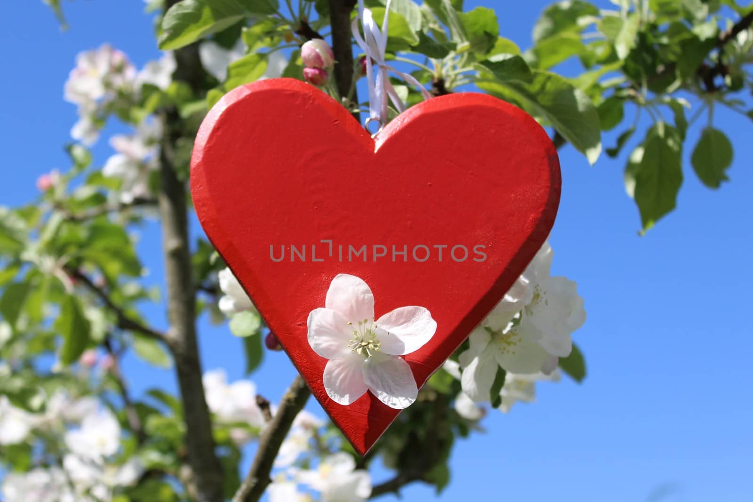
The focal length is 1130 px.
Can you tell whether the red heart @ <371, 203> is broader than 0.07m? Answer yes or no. yes
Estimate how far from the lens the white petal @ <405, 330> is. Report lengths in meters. 0.328m
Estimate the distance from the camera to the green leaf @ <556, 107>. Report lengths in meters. 0.401m
